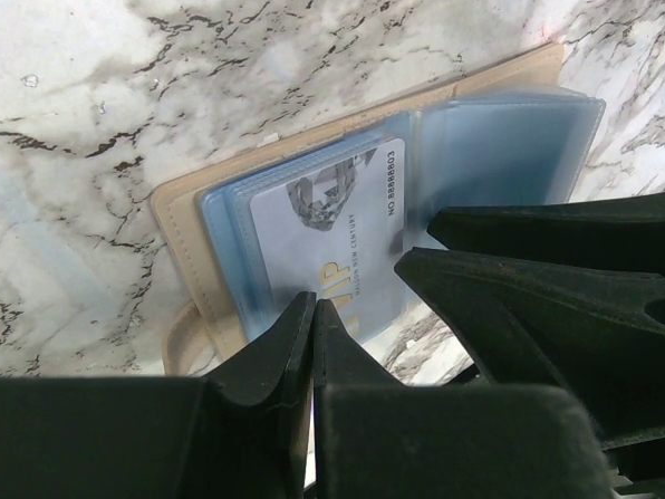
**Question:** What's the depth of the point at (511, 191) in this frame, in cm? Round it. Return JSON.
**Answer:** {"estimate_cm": 17}

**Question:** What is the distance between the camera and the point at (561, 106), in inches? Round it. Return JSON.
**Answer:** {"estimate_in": 6}

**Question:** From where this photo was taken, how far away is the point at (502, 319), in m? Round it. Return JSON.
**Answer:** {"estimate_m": 0.14}

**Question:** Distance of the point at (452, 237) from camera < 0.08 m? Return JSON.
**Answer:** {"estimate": false}

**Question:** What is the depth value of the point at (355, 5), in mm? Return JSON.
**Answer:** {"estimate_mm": 116}

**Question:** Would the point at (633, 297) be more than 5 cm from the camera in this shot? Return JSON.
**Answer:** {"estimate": true}

